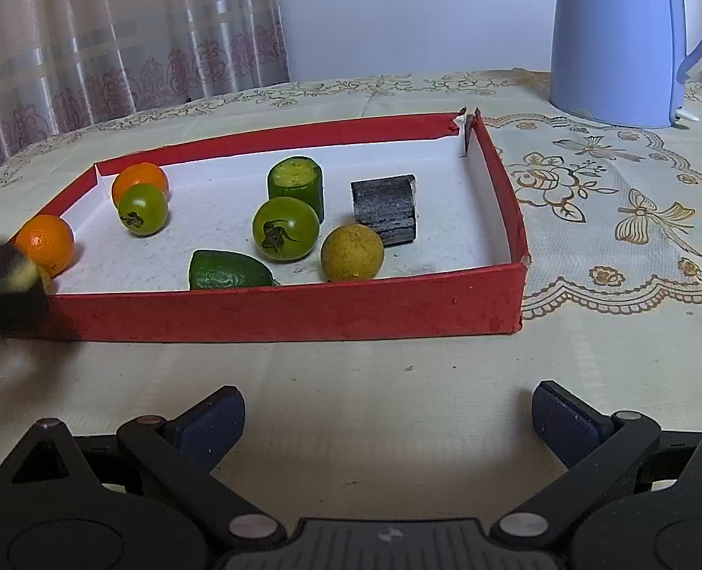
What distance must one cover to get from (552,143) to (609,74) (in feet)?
0.400

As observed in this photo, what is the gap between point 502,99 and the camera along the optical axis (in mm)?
458

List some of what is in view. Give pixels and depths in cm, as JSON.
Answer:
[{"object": "tablecloth", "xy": [640, 339], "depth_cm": 16.6}, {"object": "red tray", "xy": [295, 310], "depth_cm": 17.9}]

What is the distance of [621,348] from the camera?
6.49 inches

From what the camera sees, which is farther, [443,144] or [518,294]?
[443,144]

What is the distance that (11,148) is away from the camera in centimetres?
78.4

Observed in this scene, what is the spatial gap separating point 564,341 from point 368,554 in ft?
0.490

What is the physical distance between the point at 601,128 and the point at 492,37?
0.725m

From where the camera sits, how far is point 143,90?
94.7cm

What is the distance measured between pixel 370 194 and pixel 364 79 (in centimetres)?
43.9

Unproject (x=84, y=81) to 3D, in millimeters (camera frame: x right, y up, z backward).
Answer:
(-639, 472, -881)

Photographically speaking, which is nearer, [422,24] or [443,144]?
[443,144]

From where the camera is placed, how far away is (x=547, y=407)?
12.5cm

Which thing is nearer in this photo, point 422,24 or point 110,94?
point 110,94

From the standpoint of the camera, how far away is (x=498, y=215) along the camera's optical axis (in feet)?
0.730

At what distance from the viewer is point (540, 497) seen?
0.199ft

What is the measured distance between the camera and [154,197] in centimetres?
27.6

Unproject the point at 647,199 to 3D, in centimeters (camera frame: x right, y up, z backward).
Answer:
(19.3, 5.7, -25.4)
